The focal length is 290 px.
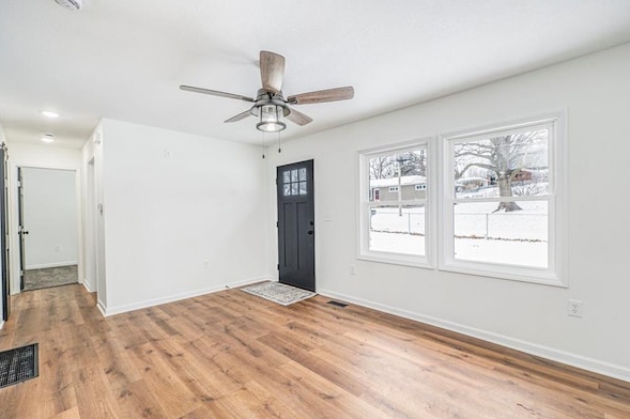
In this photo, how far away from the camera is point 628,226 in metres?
2.25

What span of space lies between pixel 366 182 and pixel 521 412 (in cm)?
283

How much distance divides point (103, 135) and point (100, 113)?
29cm

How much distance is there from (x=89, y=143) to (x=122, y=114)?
1.54 m

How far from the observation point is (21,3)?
1632mm

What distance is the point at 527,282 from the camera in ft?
8.75

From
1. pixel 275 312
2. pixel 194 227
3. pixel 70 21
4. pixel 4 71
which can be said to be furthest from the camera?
pixel 194 227

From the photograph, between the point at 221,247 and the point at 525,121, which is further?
the point at 221,247

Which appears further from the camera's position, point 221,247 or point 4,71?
point 221,247

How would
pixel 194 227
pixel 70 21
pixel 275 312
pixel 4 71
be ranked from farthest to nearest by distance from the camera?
1. pixel 194 227
2. pixel 275 312
3. pixel 4 71
4. pixel 70 21

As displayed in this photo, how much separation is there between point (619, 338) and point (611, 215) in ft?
3.06

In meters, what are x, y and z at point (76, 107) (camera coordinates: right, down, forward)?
(-2.67, -1.13, 3.18)

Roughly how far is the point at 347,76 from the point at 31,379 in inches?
141

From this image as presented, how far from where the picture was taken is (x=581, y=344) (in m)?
2.41

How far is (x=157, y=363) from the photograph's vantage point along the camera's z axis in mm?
2416

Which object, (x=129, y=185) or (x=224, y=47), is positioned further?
(x=129, y=185)

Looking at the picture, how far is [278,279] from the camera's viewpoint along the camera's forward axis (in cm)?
518

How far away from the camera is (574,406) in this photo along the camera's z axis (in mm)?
1922

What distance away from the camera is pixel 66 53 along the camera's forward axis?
2146mm

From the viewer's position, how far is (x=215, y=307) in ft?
12.7

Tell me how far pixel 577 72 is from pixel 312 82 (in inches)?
84.8

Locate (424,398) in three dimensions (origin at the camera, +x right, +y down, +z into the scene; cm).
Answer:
(75, 130, 199)

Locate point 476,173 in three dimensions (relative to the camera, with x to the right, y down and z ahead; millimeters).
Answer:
(1663, -365, 3085)
